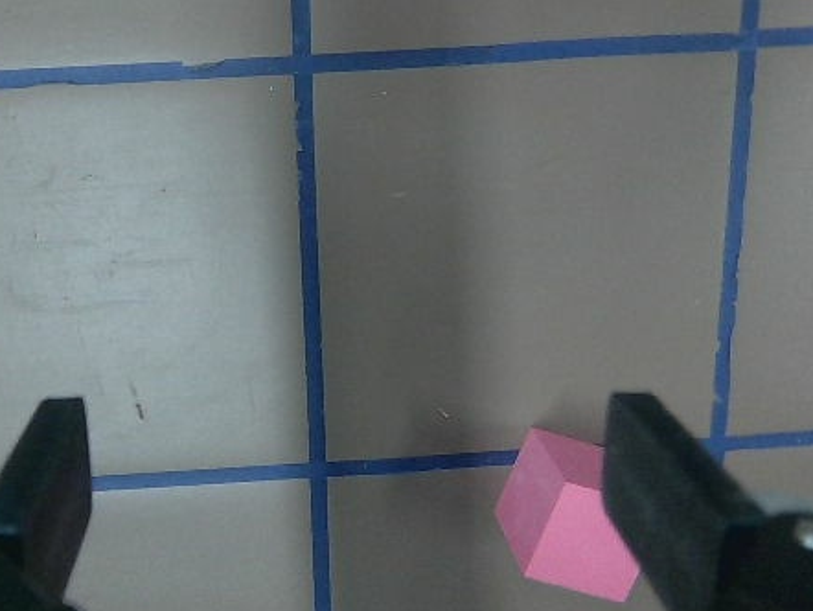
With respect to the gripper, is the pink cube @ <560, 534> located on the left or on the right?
right
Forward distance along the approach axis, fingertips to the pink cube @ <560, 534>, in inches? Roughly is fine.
10 inches
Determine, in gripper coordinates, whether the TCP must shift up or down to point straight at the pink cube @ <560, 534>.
down
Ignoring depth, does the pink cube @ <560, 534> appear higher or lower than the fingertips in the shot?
lower
